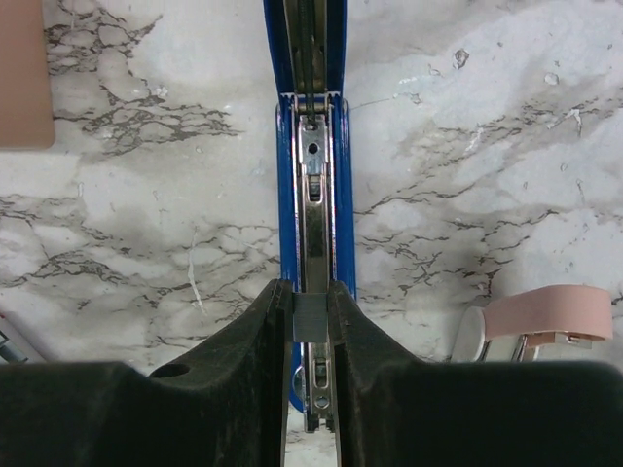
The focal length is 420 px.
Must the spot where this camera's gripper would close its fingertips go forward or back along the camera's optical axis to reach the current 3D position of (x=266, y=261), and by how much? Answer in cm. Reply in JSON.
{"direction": "forward", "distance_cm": 5.3}

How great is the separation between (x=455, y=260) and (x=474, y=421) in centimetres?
17.7

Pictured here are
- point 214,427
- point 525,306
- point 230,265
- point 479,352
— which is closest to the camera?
point 214,427

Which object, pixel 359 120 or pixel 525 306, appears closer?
pixel 525 306

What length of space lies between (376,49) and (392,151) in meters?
0.044

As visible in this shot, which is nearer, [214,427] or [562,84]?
[214,427]

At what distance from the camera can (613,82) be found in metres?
0.180

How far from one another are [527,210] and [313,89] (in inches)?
4.55

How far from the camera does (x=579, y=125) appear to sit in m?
0.185

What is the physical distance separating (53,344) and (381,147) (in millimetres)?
188

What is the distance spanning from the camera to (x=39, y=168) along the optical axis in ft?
0.646

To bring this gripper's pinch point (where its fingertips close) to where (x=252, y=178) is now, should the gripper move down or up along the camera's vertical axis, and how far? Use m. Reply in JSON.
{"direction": "up", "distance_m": 0.045}

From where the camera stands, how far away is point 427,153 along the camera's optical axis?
0.621 ft

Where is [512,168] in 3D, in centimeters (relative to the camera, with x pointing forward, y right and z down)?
(18.9, 9.2, -3.0)

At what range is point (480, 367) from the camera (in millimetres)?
33

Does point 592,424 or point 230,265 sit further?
point 230,265

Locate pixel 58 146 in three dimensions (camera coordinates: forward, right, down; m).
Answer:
(0.195, -0.115, -0.040)

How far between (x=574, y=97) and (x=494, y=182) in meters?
0.050

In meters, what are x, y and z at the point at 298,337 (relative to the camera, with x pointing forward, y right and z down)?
(0.156, -0.005, 0.038)

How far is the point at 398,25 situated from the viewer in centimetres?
18.0

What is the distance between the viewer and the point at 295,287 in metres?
0.177

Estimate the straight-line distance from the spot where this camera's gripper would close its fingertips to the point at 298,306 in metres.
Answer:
0.009

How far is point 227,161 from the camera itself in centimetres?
19.3

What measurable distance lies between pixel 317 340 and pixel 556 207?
0.128 m

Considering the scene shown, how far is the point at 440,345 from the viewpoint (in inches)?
8.15

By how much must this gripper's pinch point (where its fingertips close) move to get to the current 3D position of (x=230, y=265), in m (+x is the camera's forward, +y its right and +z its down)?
(0.054, -0.038, -0.005)

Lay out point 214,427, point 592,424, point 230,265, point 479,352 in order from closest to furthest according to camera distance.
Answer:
point 592,424
point 214,427
point 479,352
point 230,265
